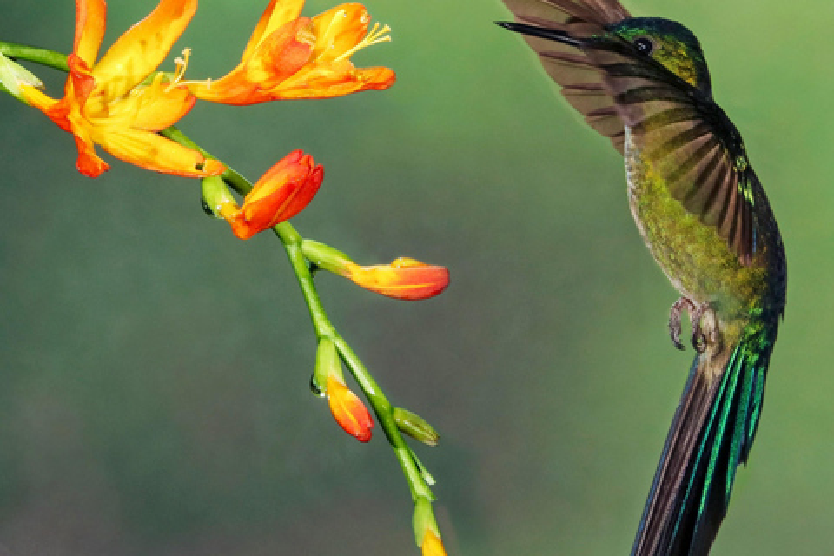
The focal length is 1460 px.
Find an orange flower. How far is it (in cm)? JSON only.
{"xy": [381, 273], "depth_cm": 20.7}
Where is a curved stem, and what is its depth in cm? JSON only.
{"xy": [330, 332], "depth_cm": 20.4}
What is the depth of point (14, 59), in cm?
18.6
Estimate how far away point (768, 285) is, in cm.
28.4
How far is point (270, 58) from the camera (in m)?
0.188
